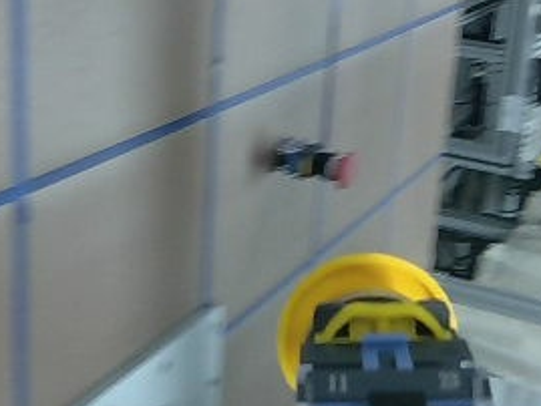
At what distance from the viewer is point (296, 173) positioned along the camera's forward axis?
964 mm

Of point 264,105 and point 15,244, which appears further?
point 264,105

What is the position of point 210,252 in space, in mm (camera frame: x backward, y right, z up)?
(-866, -54, -44)

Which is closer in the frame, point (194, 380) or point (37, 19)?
point (37, 19)

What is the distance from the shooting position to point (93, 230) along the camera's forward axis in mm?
702

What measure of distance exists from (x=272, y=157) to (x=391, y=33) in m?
0.307

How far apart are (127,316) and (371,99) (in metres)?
0.489

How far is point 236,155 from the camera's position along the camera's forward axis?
87.0 centimetres

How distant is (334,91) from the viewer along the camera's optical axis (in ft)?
3.406

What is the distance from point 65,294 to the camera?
2.258 feet

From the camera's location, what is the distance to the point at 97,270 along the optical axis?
71.8cm

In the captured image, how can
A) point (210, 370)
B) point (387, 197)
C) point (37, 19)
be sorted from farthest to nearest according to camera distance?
point (387, 197) > point (210, 370) > point (37, 19)

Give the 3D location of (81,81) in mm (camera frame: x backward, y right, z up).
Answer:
(-653, -130, 84)

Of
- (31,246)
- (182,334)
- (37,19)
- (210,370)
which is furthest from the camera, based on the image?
(210,370)

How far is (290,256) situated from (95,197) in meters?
0.371

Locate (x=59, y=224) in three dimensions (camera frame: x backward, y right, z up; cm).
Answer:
(-66.6, -14.6, -1.4)

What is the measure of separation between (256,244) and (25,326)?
334 mm

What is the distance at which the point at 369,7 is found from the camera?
1069mm

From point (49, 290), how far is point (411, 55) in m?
0.704

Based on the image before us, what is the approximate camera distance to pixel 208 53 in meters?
0.788

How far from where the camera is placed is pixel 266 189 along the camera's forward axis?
0.942m

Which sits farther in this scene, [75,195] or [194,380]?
[194,380]

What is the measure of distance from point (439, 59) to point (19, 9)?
85.9 cm
